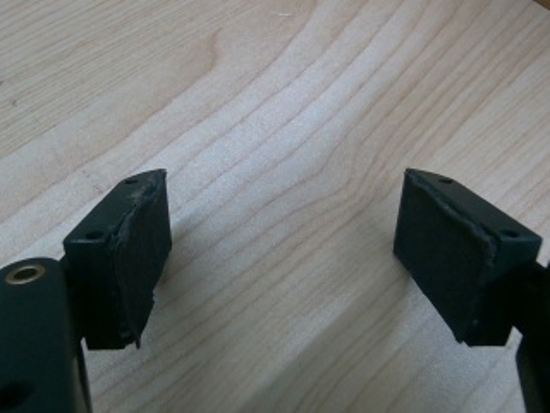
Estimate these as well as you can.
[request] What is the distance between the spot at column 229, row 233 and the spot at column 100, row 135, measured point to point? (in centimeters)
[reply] 5.3 cm.
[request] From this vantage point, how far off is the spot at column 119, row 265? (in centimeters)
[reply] 6.1 cm.
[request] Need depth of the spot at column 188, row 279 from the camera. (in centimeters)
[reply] 10.0 cm.
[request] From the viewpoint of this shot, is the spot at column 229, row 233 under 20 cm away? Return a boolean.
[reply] True
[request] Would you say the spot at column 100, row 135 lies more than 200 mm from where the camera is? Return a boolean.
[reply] False
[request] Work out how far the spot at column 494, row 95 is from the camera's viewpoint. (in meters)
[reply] 0.130 m.
